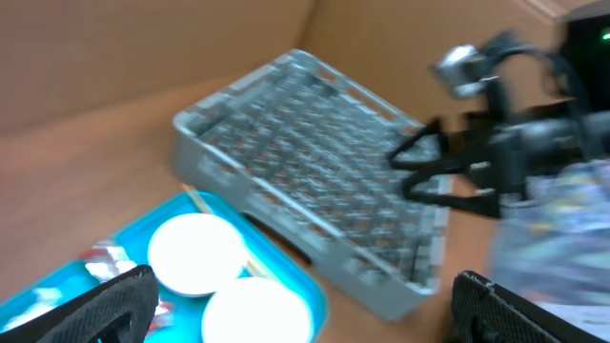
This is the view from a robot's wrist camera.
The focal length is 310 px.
- the point at (x=46, y=108) camera distance: 495 mm.
- d(the point at (x=157, y=325), the point at (x=46, y=108)): 393 mm.
- the point at (x=317, y=203) vs the point at (x=258, y=295) closest: The point at (x=258, y=295).
- depth of the point at (x=157, y=325): 384 mm.
- estimated depth of the point at (x=156, y=68): 615 mm.
- shallower of the point at (x=429, y=328) and the point at (x=54, y=215): The point at (x=54, y=215).
- true distance the point at (x=156, y=68) to the point at (x=258, y=295): 482 mm.
